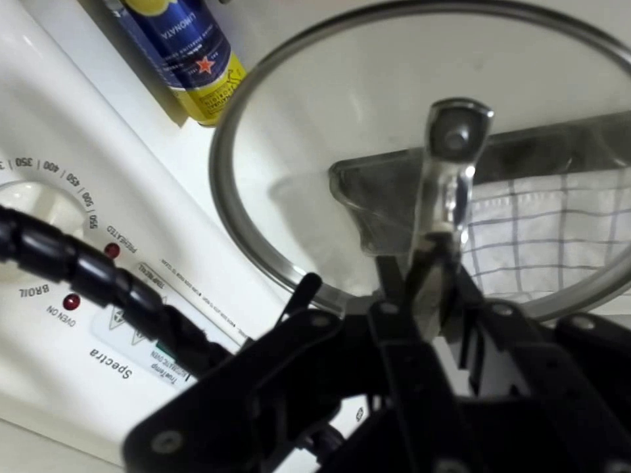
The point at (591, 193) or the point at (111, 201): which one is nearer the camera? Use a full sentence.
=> From the camera's viewpoint, the closer of the point at (591, 193) and the point at (111, 201) is the point at (111, 201).
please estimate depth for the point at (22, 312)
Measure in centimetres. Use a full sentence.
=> In this image, the depth of the point at (22, 312) is roughly 26.7 cm.
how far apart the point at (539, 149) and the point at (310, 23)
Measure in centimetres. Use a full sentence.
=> The direct distance between the point at (539, 149) and the point at (310, 23) works out to 20.4 cm.
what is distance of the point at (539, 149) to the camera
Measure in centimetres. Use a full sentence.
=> The camera is separated from the point at (539, 149) by 38.1 cm.
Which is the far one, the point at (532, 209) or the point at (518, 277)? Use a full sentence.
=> Comparing the point at (532, 209) with the point at (518, 277), the object at greater depth is the point at (518, 277).
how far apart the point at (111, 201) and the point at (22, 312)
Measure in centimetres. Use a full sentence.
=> The segment joining the point at (111, 201) and the point at (22, 312) has a length of 7.7 cm.
